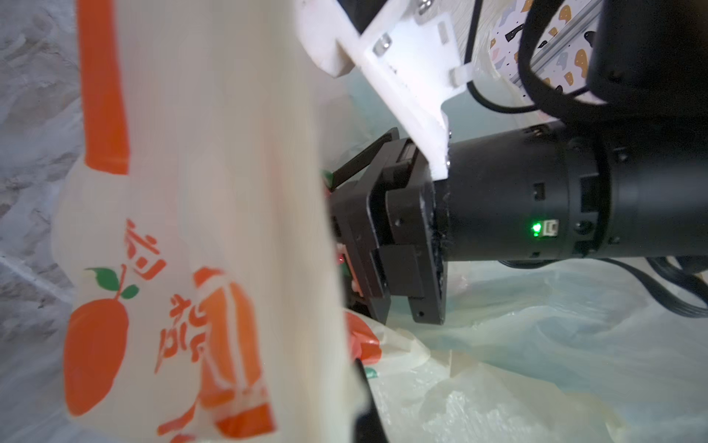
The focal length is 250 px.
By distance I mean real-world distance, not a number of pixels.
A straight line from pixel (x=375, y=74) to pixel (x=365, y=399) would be 9.5 cm long.
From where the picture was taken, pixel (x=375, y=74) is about 8.6 cm away.
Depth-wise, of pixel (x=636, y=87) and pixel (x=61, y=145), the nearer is pixel (x=636, y=87).
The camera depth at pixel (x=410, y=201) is 8.6 cm.
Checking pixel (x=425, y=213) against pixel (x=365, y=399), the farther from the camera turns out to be pixel (x=425, y=213).
